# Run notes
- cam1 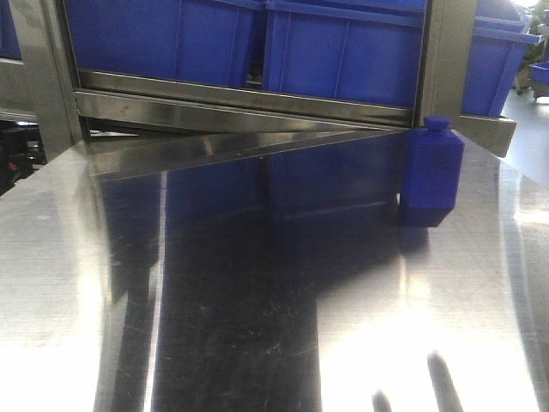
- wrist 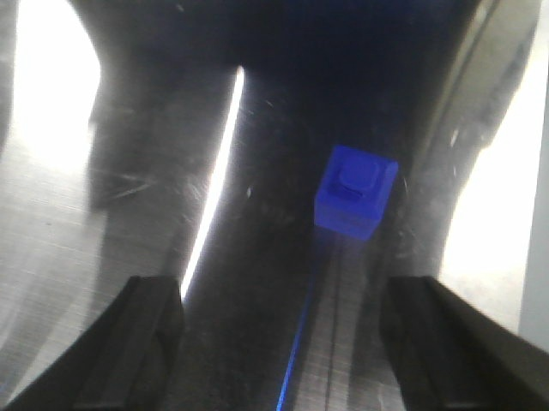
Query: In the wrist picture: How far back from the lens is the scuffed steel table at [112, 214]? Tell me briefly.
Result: The depth is 35.9 cm.
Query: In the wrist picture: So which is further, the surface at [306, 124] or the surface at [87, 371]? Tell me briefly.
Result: Probably the surface at [306, 124].
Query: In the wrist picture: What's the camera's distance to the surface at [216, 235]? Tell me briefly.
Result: The depth is 34.9 cm.
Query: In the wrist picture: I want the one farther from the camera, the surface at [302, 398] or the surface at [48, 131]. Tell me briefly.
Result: The surface at [48, 131] is further away.
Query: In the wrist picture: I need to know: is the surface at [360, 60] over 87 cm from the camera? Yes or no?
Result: no
